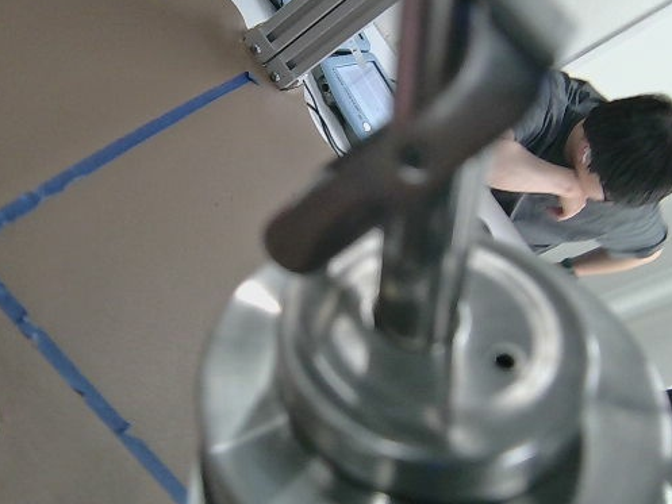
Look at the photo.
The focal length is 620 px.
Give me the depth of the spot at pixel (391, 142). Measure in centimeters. I'd estimate 10.3 centimetres.
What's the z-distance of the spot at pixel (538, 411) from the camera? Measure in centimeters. 11.4 centimetres from the camera.
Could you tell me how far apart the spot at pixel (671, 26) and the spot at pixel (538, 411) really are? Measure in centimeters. About 244.5 centimetres, straight-line.
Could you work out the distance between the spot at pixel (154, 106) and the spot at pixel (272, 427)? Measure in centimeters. Approximately 40.1 centimetres.
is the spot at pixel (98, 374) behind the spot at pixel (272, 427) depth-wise Yes.
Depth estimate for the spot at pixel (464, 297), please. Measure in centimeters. About 13.1 centimetres from the camera.
